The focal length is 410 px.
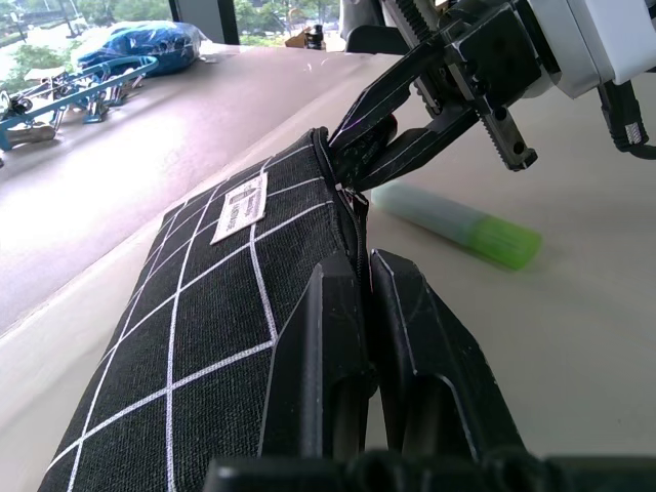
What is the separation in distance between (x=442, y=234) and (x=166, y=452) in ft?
0.62

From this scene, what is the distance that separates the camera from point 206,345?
12.4 centimetres

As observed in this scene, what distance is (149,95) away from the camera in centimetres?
48.2

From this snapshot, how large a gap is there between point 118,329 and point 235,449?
0.10 metres

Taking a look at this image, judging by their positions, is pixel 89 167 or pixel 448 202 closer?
pixel 448 202

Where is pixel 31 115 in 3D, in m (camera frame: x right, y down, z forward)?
(-0.285, -0.124, 0.379)

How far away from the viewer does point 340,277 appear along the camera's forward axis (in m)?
0.08

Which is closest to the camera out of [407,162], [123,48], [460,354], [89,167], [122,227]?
[460,354]

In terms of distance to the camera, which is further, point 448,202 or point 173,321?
point 448,202

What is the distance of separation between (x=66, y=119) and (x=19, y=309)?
30.4cm

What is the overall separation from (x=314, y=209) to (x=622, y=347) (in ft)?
0.50

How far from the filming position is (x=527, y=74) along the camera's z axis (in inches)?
6.45

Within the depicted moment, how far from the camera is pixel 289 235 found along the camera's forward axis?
142 millimetres

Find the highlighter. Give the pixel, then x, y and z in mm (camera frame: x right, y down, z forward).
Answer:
[456, 217], at (75, -17, 240)

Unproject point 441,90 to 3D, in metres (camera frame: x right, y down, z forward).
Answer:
(0.051, -0.071, 0.185)

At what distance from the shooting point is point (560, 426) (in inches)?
6.07

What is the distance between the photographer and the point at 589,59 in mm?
141

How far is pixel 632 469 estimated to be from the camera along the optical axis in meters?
0.05
